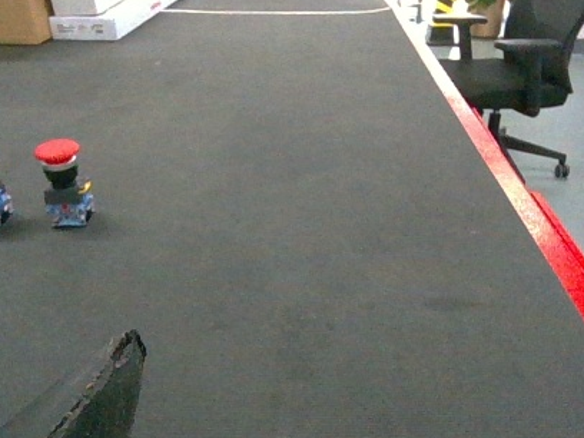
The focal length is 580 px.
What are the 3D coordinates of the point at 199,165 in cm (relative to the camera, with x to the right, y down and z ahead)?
(-10.8, -6.3, 68.4)

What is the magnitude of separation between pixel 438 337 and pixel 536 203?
0.840 feet

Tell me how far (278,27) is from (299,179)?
2.464ft

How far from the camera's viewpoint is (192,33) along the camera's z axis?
1253mm

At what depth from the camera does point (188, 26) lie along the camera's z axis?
1.309 meters

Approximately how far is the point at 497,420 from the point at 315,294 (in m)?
0.168

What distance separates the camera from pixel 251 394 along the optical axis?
14.71 inches

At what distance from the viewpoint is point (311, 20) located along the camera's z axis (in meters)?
1.370

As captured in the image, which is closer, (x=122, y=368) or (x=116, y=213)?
(x=122, y=368)

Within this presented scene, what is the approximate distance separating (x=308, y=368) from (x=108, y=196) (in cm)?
32.3

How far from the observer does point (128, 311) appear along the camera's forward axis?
447mm

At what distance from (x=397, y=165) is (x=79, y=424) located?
0.632 metres

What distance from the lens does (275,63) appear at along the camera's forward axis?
1.051 meters

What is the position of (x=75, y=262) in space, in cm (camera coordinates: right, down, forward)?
(-18.6, 3.8, 50.5)

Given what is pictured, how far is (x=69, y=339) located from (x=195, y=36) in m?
0.934

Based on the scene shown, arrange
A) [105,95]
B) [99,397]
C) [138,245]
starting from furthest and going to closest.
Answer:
1. [105,95]
2. [138,245]
3. [99,397]

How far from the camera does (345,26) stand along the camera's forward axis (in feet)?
4.282

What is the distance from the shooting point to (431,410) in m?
0.359

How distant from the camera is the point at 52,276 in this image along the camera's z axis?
19.15 inches

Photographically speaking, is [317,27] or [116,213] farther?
[317,27]

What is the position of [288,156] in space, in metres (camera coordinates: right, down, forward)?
(-0.004, -0.076, 0.706)

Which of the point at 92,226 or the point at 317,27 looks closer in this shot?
the point at 92,226

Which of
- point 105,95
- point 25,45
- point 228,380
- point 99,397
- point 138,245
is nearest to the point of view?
point 99,397
